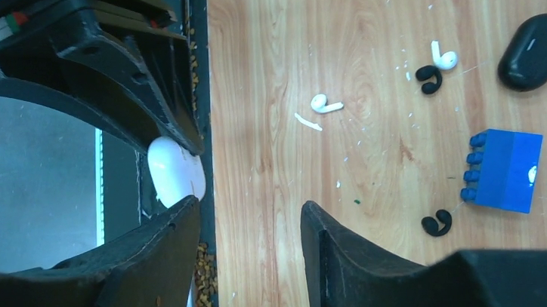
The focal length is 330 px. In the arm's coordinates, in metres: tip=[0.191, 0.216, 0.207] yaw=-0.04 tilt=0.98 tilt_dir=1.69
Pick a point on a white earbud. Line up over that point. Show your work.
White earbud: pixel (446, 60)
Going straight down, the gripper lands at: (302, 198)
Gap right in the picture ≈ 0.138 m
Gap up in the picture ≈ 0.126 m
Picture right, in the arm's axes = (cos(yaw), sin(yaw)) = (cos(-0.04), sin(-0.04)) = (0.999, -0.040)
Picture up, in the arm's axes = (-sin(yaw), cos(yaw)) = (0.040, 0.999)
Move = gap right × picture right + gap up × picture up = 0.138 × (0.999, -0.040) + 0.126 × (0.040, 0.999) = (0.143, 0.120) m
Goal = tip + move = (0.191, 0.216) + (0.143, 0.120) = (0.334, 0.336) m
Length of the move = √(0.143² + 0.120²) = 0.187 m
Lined up already (within 0.02 m)? 0.187 ≥ 0.02, so no
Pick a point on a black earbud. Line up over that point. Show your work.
Black earbud: pixel (428, 70)
Going straight down, the gripper lands at: (302, 198)
Gap right in the picture ≈ 0.122 m
Gap up in the picture ≈ 0.118 m
Picture right, in the arm's axes = (cos(yaw), sin(yaw)) = (cos(-0.04), sin(-0.04)) = (0.999, -0.040)
Picture up, in the arm's axes = (-sin(yaw), cos(yaw)) = (0.040, 0.999)
Move = gap right × picture right + gap up × picture up = 0.122 × (0.999, -0.040) + 0.118 × (0.040, 0.999) = (0.127, 0.113) m
Goal = tip + move = (0.191, 0.216) + (0.127, 0.113) = (0.318, 0.329) m
Length of the move = √(0.127² + 0.113²) = 0.170 m
Lined up already (within 0.02 m)? 0.170 ≥ 0.02, so no
